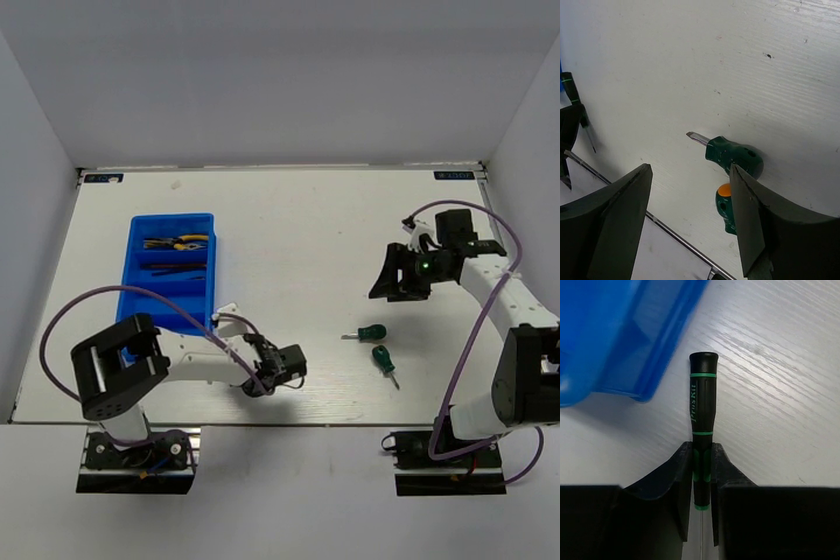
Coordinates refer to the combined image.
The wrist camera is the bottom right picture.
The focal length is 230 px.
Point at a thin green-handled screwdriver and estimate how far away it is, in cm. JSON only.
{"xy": [702, 408], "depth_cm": 13.7}
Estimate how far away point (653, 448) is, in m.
0.15
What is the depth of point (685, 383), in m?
0.15
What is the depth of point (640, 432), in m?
0.15
